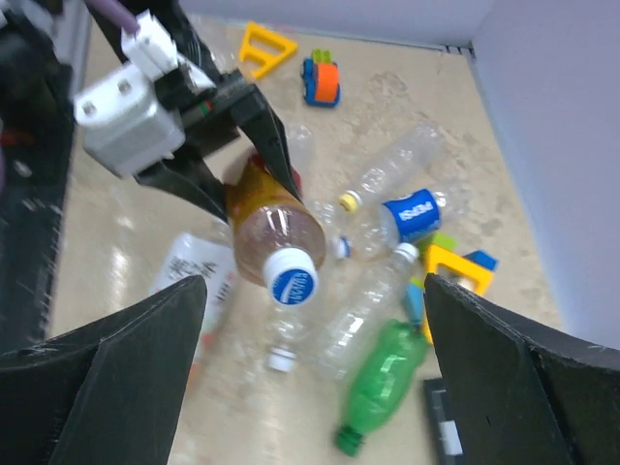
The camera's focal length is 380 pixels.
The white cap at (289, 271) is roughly 1in across.
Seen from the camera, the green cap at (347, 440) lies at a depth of 17in.
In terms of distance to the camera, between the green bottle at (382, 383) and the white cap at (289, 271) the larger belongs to the green bottle.
